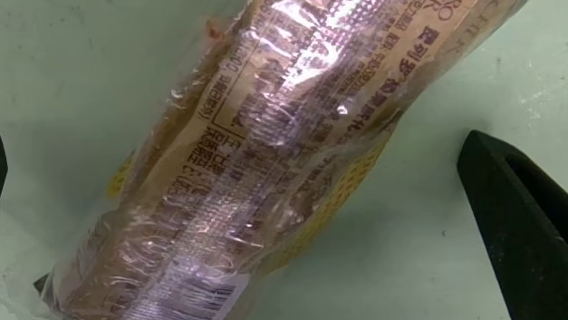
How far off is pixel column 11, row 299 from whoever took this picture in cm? Approximately 15 centimeters.
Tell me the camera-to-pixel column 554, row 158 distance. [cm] Approximately 13 centimeters.
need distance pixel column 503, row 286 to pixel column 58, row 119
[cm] Approximately 10 centimeters.
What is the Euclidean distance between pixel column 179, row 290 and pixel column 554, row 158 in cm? Approximately 8 centimeters.
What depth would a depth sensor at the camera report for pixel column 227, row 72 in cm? Approximately 9 centimeters.
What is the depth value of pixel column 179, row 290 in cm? Approximately 11 centimeters.
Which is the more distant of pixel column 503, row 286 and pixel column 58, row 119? Pixel column 58, row 119.
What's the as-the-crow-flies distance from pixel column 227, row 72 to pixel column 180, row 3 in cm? Approximately 4 centimeters.
